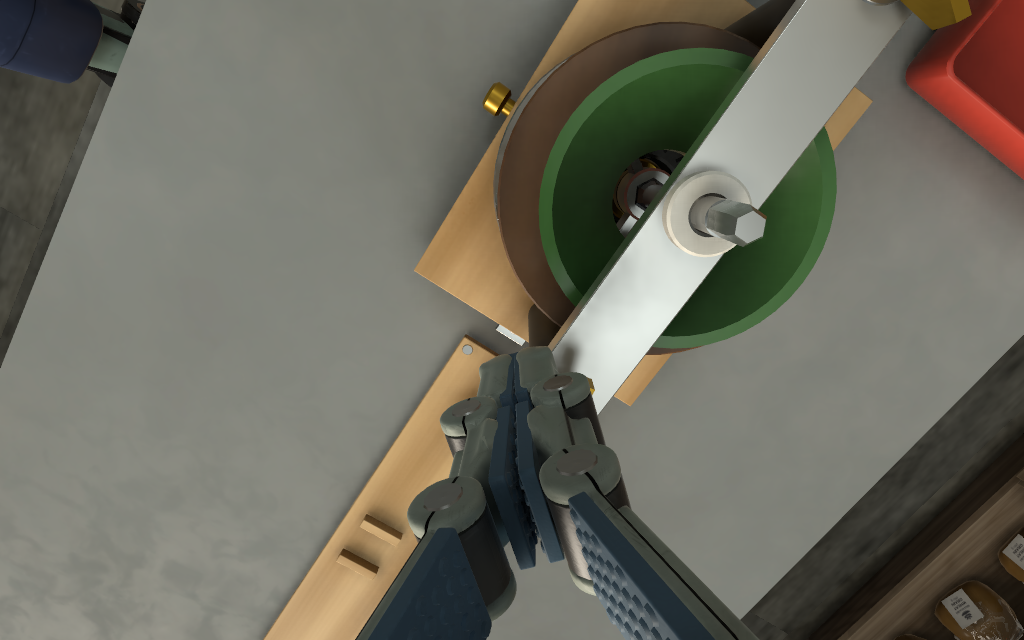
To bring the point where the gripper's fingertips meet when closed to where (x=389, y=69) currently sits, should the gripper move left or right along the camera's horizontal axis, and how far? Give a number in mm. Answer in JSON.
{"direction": "left", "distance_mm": 82}

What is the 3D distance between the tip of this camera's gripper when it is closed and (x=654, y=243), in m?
0.073

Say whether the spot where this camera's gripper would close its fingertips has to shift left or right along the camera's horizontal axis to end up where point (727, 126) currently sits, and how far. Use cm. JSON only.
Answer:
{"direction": "right", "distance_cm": 6.6}

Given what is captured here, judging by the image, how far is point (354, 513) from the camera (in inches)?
17.15

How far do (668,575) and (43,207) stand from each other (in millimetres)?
1541

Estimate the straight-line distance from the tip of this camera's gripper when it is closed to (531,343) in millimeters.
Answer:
99

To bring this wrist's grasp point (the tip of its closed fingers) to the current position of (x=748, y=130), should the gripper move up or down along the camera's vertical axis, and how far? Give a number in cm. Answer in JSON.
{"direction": "up", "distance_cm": 8.9}

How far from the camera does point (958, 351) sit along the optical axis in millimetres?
394

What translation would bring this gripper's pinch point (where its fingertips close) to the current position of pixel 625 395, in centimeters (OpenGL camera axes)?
(6.8, -2.1, -17.4)

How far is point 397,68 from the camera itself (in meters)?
0.347

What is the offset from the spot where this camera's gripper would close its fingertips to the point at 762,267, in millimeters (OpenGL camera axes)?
(97, 48, -49)

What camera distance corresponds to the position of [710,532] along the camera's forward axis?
0.443m

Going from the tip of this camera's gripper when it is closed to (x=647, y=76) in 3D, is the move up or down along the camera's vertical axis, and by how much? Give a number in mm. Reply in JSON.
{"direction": "up", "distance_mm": 113}

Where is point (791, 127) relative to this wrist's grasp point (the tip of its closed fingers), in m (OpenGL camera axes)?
(0.087, 0.090, -0.009)

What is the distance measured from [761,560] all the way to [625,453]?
6.08 inches

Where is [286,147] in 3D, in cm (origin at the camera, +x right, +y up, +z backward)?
(-15.1, 11.5, -36.2)

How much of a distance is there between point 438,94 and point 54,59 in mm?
413

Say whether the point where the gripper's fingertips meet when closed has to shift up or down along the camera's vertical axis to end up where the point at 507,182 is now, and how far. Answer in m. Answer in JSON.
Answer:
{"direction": "up", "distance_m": 0.087}

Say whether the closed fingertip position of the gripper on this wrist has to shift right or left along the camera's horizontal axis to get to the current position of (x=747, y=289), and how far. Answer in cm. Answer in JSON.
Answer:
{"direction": "right", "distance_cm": 9.1}

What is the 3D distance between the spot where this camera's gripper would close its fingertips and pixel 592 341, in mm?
45
